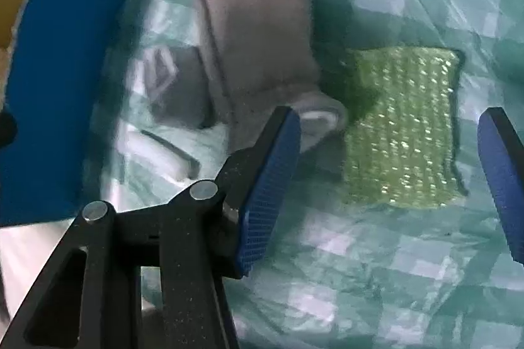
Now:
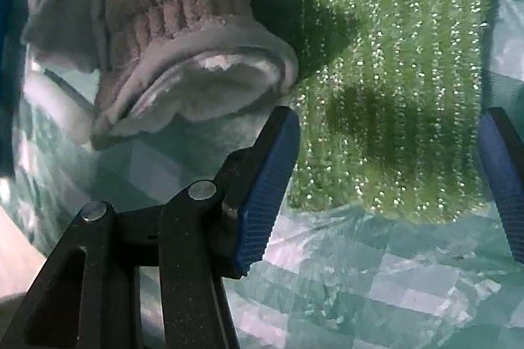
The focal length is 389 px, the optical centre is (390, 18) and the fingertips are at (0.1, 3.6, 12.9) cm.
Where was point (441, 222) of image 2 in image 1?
[434, 210]
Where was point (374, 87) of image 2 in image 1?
[390, 129]
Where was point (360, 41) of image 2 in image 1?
[381, 103]
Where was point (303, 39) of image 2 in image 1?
[347, 103]
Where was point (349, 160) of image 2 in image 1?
[378, 172]
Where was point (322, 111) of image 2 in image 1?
[360, 144]
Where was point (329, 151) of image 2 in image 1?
[365, 167]
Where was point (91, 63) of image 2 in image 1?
[196, 125]
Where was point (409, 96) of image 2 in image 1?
[410, 132]
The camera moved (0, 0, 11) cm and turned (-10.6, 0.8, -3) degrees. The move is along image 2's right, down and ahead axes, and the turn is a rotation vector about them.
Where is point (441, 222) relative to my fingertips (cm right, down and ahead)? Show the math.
Match in image 1: (434, 210)
Lens distortion: noticeable, but triangulation still works here
Without the rotation = (434, 210) rotated by (10.6, -0.8, 3) degrees = (418, 129)
Parallax in y = 129 - 222 = -93 px
Pixels from centre = 129 - 18 = 111 px
Depth = (focal length × move down - pixels from centre × move ahead) / parallax = (389 × 0 - 111 × 11) / (-93) = (0 - 1221) / (-93) = -1221 / (-93) = 13.1 cm
Right of the camera ≈ 1.9 cm
Down from the camera ≈ 7.7 cm
From the fingertips = (right, down, depth) - fingertips = (1.9, 7.7, 13.1) - (0.1, 3.6, 12.9) = (1.8, 4.1, 0.2) cm
Is that point where the fingertips would close? no
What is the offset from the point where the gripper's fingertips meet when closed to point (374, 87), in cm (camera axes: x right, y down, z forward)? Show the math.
Match in image 1: (390, 129)
Lens distortion: too large to triangulate
Depth ≈ 13.6 cm
Right of the camera = (x - centre x) × depth / focal length = (374 - 390) × 13.6 / 389 = -0.6 cm
Down from the camera = (y - centre y) × depth / focal length = (87 - 18) × 13.6 / 389 = 2.4 cm
From the fingertips = (right, down, depth) - fingertips = (-0.6, 2.4, 13.6) - (0.1, 3.6, 12.9) = (-0.7, -1.2, 0.7) cm
Is that point where the fingertips would close? maybe
